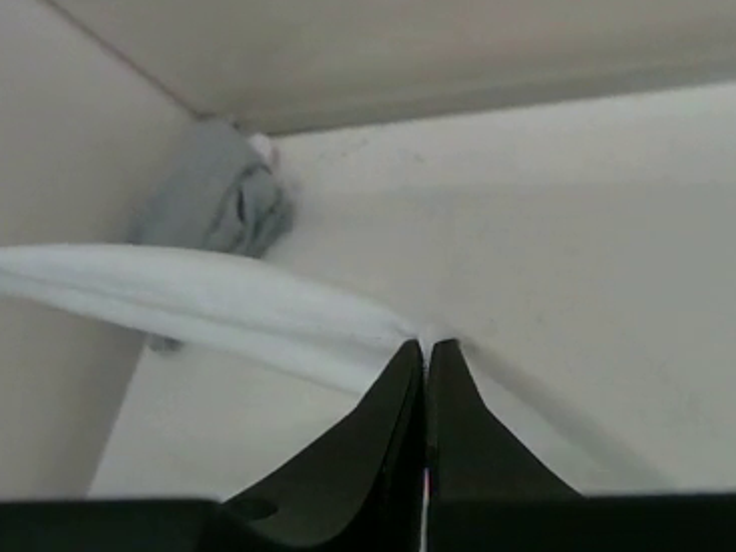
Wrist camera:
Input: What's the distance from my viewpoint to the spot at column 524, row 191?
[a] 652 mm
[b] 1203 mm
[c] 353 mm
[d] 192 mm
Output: [a]
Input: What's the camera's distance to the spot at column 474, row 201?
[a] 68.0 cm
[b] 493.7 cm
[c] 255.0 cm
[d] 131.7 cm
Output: [a]
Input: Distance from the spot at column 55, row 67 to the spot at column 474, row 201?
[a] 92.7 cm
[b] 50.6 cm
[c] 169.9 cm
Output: [b]
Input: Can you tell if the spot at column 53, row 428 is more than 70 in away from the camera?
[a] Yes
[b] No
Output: [b]
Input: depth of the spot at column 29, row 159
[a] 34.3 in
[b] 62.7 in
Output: [a]
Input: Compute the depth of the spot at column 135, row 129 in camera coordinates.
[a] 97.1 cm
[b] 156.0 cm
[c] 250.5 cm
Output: [a]
